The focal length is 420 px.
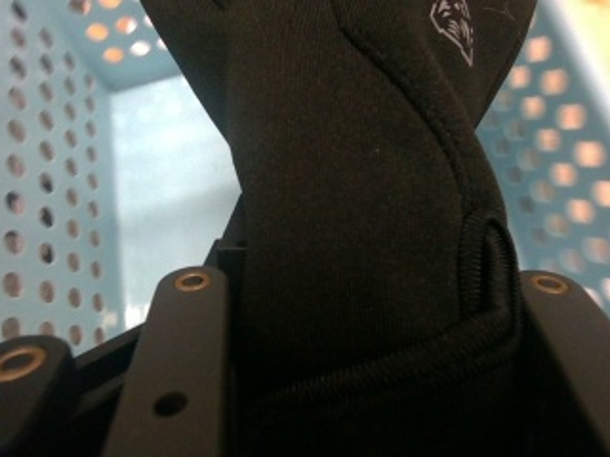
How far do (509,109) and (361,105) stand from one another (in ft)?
0.43

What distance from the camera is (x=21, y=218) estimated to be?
153 mm

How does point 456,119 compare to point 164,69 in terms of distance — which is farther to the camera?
point 164,69

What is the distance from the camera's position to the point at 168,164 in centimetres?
21.7

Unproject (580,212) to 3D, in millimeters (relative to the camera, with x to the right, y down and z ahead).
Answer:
(99, -6, 144)

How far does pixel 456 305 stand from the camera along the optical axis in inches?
2.70

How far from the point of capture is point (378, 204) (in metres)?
0.07

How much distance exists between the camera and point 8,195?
15.1 cm

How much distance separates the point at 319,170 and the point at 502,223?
0.115ft

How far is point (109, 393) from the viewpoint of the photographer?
0.213 feet

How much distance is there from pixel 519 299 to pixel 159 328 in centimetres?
6.1

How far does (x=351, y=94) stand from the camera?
0.07 meters

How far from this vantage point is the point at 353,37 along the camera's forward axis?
0.251 ft

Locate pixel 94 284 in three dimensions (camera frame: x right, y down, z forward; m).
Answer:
(-0.091, 0.024, 0.181)

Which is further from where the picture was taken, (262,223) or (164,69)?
(164,69)

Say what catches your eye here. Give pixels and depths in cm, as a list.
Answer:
- blue basket [39, 191]: 16.5 cm
- black glove [355, 162]: 7.3 cm

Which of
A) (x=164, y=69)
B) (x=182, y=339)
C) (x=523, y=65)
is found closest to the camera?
(x=182, y=339)

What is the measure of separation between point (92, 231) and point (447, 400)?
173 millimetres
